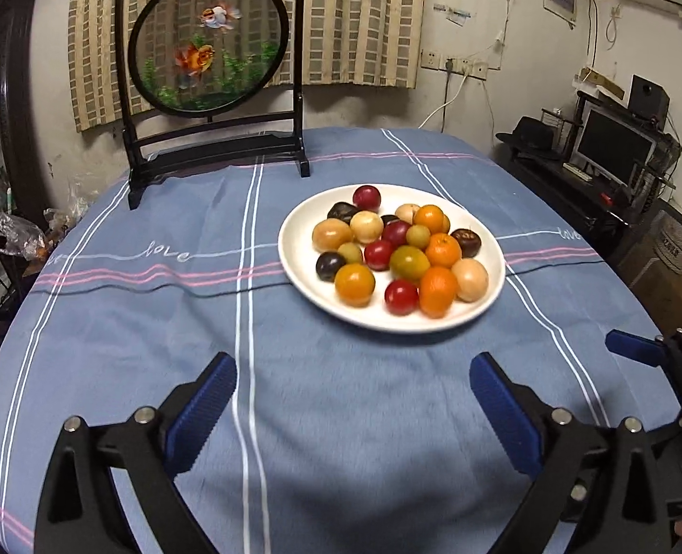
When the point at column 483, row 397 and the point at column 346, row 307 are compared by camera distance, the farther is the point at column 346, row 307.
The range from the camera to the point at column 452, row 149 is 60.3 cm.
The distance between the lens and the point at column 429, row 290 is 25.2 cm.
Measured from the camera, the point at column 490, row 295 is 25.9 cm away.
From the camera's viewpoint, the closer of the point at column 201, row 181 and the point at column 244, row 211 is the point at column 244, row 211.
